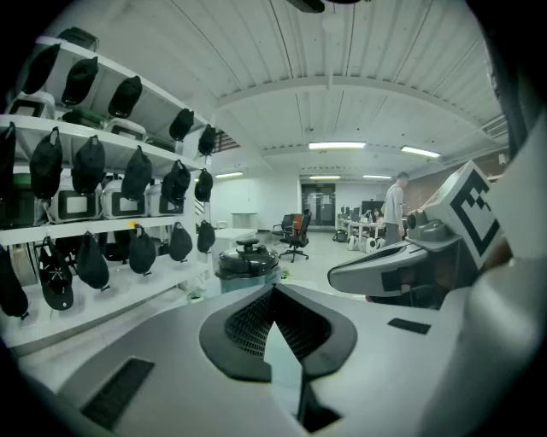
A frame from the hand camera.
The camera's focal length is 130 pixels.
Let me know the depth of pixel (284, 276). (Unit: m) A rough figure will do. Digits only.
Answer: 0.7
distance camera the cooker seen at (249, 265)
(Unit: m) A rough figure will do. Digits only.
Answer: 0.4
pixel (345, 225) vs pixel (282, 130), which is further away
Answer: pixel (345, 225)
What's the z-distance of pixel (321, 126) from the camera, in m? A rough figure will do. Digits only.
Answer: 2.3
